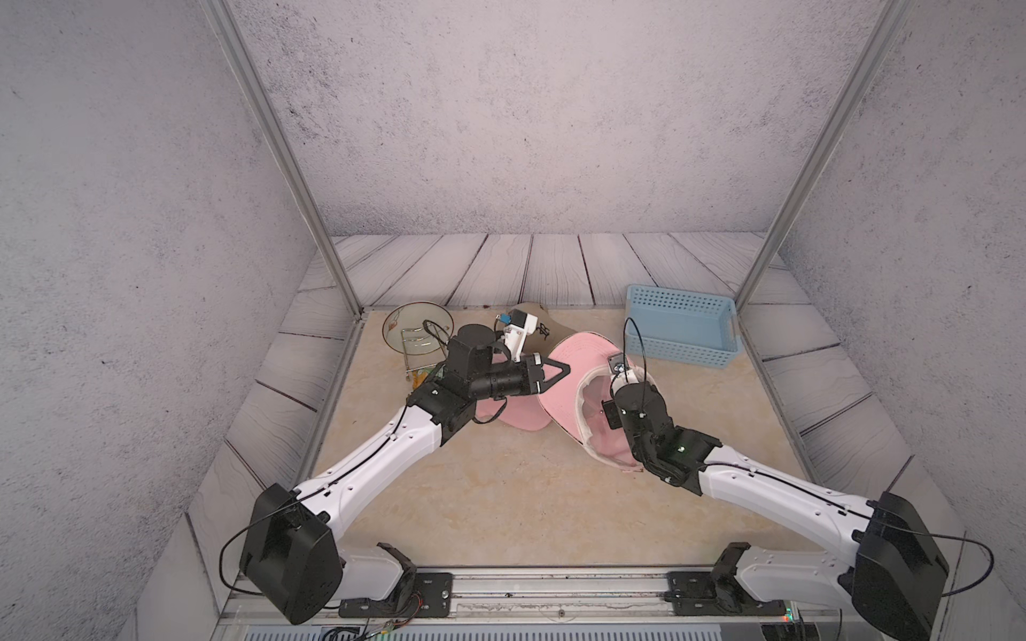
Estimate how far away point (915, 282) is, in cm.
70.1
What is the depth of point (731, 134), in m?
0.890
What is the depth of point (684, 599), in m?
0.735
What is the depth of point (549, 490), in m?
0.878
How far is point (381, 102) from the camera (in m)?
0.838
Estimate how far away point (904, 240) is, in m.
0.719
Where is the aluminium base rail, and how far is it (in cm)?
(430, 603), 73.2 cm
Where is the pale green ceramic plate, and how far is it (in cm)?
(403, 329), 100.6 cm
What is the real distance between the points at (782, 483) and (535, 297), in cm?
86.2
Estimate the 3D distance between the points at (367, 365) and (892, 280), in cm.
118.2
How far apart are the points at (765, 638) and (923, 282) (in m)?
0.667
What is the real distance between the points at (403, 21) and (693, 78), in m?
0.566
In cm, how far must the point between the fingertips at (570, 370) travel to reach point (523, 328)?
11.6
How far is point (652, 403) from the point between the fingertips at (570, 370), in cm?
17.0
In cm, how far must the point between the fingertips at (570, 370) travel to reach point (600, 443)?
17.7
